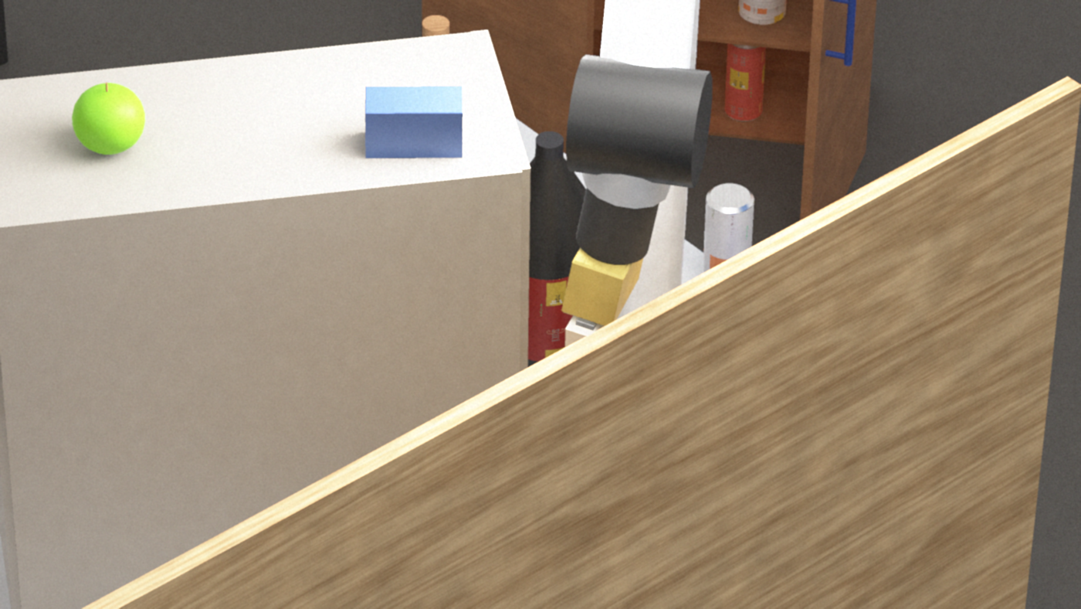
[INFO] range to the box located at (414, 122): 4.38 m.
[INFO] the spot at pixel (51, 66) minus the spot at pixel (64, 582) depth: 1.83 m.
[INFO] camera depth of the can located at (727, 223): 5.01 m.
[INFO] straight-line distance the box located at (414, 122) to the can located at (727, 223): 0.71 m.
